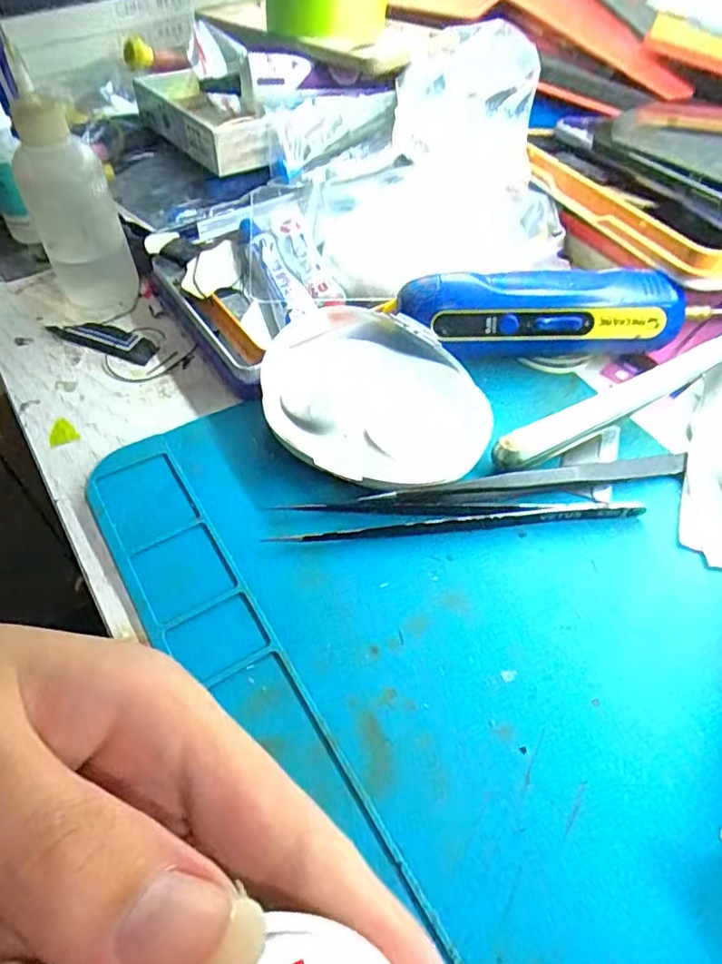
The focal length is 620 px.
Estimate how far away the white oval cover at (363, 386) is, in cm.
23.7
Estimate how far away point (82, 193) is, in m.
0.25
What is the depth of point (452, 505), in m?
0.21
